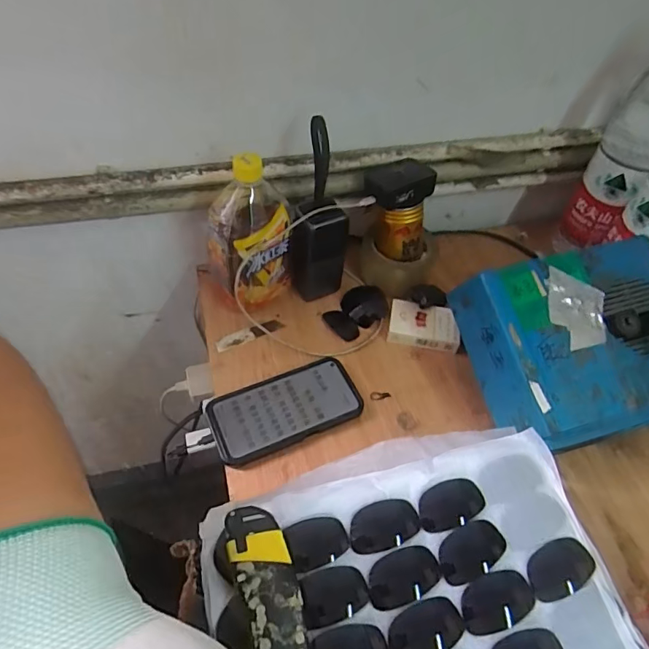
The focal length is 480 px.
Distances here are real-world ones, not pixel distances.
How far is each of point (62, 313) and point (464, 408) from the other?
582 millimetres

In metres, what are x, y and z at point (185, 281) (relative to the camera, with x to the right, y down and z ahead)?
(-0.207, -0.063, 0.719)

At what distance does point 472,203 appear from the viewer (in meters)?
0.76

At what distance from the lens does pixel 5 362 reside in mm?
256

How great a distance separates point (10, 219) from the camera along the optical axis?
1.766ft

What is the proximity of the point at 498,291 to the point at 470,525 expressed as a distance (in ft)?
0.78

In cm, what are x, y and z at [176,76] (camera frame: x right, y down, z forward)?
(-14.6, -24.4, 47.5)

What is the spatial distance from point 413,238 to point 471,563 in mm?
396

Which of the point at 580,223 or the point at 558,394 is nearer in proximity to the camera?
the point at 558,394

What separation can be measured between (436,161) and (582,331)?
0.30m

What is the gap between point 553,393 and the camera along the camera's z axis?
468mm

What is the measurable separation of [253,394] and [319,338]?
128 millimetres

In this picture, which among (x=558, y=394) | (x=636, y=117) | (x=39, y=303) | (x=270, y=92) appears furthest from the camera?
(x=39, y=303)

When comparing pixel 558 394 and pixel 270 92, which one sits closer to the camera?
pixel 558 394

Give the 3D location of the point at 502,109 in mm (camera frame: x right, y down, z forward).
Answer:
(238, -288, 647)

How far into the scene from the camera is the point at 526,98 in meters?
0.64

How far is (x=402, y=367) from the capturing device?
59.8 centimetres

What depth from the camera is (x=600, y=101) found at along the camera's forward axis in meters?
0.68

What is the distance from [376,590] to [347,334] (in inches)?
12.92

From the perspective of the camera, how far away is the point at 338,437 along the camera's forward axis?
1.749 ft

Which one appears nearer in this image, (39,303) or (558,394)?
(558,394)

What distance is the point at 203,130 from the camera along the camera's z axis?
561mm

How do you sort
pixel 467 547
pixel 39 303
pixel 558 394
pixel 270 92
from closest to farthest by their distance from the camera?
1. pixel 467 547
2. pixel 558 394
3. pixel 270 92
4. pixel 39 303
